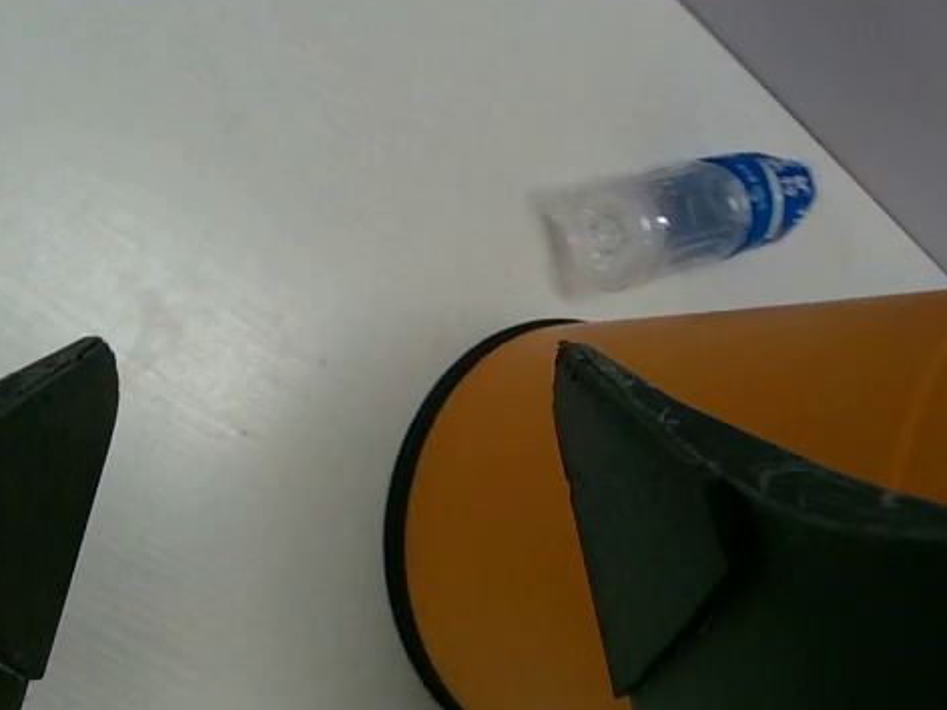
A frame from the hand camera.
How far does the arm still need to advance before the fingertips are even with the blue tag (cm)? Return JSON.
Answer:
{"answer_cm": 25.6}
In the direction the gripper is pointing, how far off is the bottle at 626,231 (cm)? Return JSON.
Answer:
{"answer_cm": 20.9}
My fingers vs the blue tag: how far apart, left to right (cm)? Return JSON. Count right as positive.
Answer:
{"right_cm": 25.3}
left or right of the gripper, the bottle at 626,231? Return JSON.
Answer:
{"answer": "right"}
